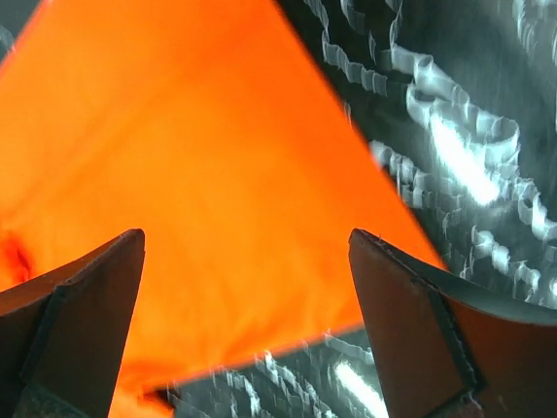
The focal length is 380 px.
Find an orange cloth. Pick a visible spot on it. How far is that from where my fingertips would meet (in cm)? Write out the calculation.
Where the fingertips would meet: at (245, 238), depth ~ 14.9 cm
Orange cloth: at (160, 104), depth ~ 28.7 cm
Forward = object depth - fingertip depth = 28.7 - 14.9 = 13.8 cm
Right of the fingertips ~ -6.5 cm
Down from the fingertips ~ -8.3 cm
Straight-line distance = sqrt(forward**2 + right**2 + down**2) = sqrt(13.8**2 + (-6.5)**2 + (-8.3)**2) = 17.4 cm
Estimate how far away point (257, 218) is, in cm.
30.2
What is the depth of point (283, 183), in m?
0.283
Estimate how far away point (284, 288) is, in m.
0.323
